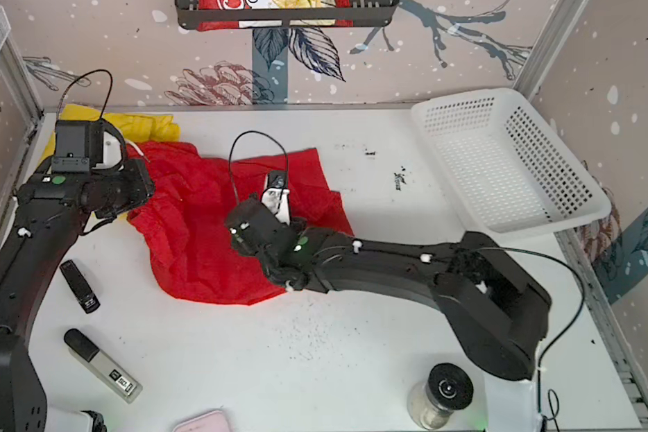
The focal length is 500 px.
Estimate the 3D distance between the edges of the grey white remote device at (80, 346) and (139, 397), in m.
0.12
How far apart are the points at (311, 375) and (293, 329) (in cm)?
8.0
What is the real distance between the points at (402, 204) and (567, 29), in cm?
51.9
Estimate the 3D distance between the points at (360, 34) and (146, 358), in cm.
82.0
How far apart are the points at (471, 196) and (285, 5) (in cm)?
57.1
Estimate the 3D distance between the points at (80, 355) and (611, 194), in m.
1.00
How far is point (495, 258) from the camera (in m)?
0.52
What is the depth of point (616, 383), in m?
0.82
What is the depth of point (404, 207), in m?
1.10
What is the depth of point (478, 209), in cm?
104.8
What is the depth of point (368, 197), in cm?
107.4
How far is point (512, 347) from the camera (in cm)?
48.6
